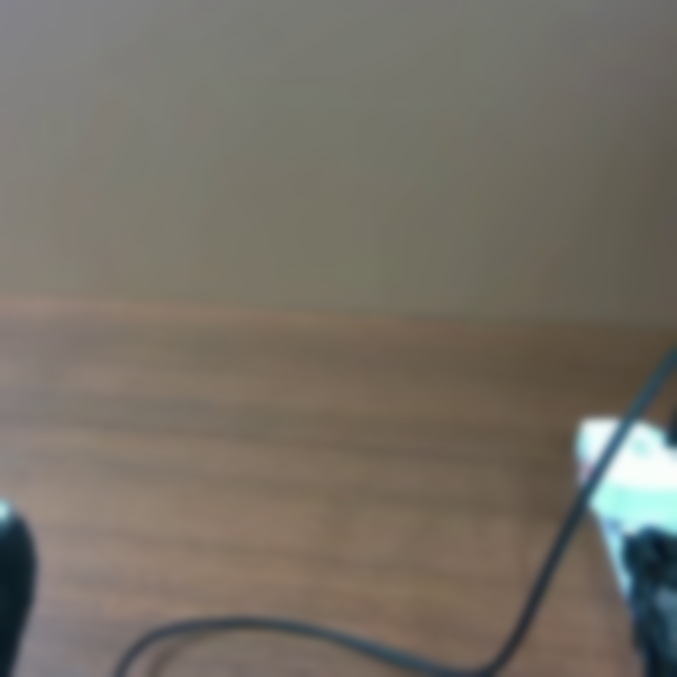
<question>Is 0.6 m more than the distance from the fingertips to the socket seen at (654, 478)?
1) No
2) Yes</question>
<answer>2)</answer>
